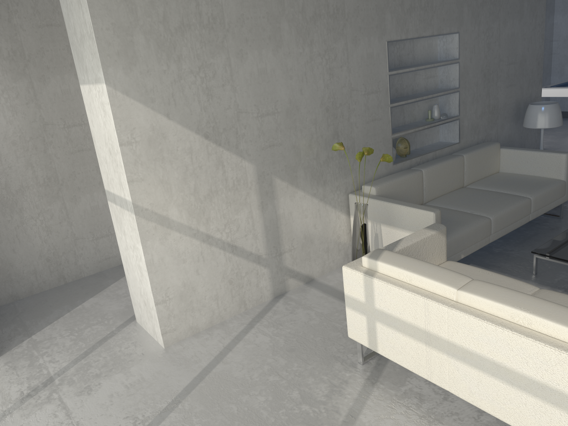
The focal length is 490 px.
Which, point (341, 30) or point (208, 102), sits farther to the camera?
point (341, 30)

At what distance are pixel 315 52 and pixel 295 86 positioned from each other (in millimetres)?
288

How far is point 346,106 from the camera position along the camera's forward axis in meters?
3.68

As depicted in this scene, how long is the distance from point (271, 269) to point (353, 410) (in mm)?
1331

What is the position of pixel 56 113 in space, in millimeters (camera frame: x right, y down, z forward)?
(-1851, -805, 3999)

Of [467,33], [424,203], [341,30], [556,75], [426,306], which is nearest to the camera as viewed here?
[426,306]

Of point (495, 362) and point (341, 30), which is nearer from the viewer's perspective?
point (495, 362)

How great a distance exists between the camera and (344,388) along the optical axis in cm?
257

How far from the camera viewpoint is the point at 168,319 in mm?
3109

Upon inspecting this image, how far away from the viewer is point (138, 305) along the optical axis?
3.35 meters

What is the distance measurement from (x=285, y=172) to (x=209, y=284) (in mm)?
928

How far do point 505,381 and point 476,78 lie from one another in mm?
3384

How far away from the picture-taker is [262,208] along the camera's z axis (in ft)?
11.1

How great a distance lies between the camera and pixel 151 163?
2.85m

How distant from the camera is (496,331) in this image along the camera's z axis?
75.8 inches

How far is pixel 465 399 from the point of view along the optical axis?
2155 millimetres

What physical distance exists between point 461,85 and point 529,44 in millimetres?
1196

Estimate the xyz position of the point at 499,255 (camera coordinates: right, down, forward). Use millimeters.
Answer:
(1676, 330, 3827)

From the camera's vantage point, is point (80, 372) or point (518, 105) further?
point (518, 105)

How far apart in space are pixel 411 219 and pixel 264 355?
135 cm

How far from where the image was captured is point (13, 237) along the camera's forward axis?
3977 millimetres

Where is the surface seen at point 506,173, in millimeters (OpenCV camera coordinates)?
(2068, -363, 4568)

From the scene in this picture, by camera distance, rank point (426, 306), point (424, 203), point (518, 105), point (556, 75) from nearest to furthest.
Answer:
point (426, 306) → point (424, 203) → point (518, 105) → point (556, 75)
